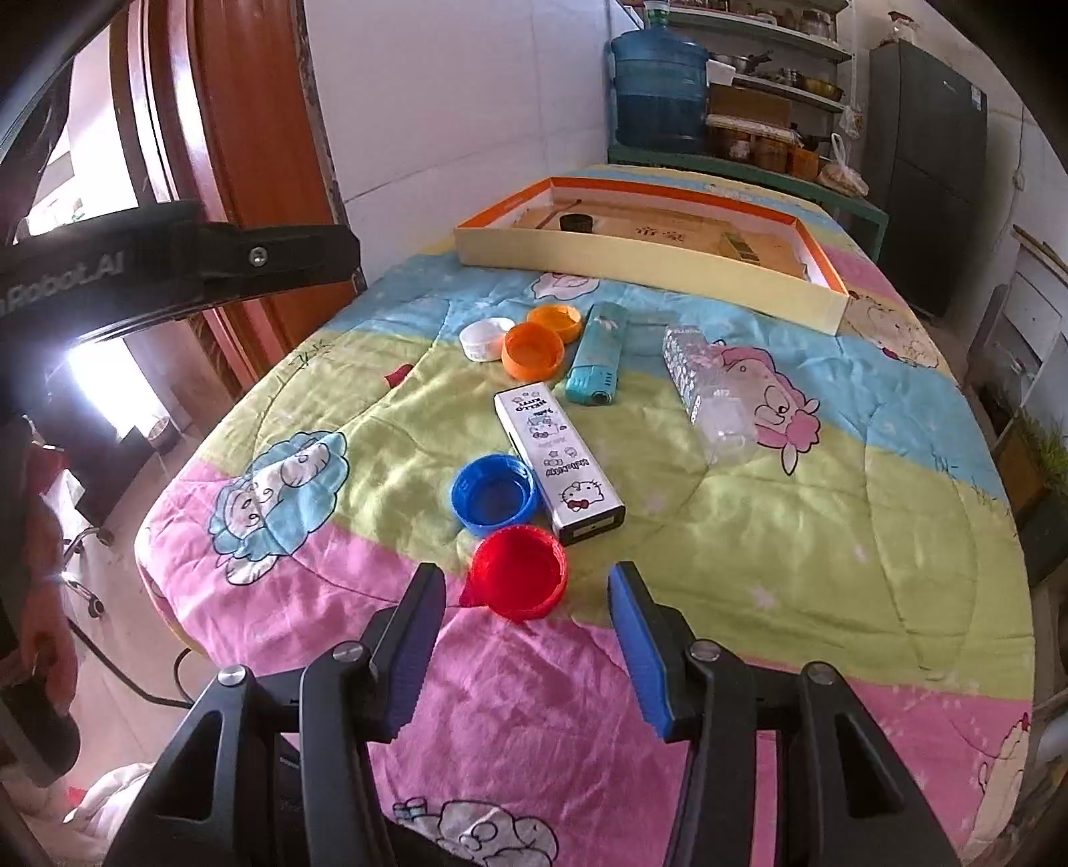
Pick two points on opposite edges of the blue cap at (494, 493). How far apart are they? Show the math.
Real span ≈ 3.1 cm
Endpoints: (451, 507), (533, 481)
Span in the image = √((533 − 451)² + (507 − 481)²) = 86 px
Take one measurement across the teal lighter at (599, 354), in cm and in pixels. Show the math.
Real span ≈ 2.2 cm
Endpoints: (577, 350), (620, 358)
Span in the image = √((620 − 577)² + (358 − 350)²) = 44 px
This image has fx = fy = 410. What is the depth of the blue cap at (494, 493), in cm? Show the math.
Distance = focal length × real span ÷ span in the image = 410 × 3.1 ÷ 86 = 14.8 cm
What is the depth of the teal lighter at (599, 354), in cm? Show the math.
Distance = focal length × real span ÷ span in the image = 410 × 2.2 ÷ 44 = 20.5 cm
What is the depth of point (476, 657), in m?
0.118
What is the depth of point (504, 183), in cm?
45.5
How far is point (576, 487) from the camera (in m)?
0.145
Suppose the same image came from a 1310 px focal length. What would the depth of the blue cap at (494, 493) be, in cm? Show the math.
Distance = focal length × real span ÷ span in the image = 1310 × 3.1 ÷ 86 = 47.2 cm
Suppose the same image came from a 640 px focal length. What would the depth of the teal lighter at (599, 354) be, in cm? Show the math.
Distance = focal length × real span ÷ span in the image = 640 × 2.2 ÷ 44 = 32.0 cm
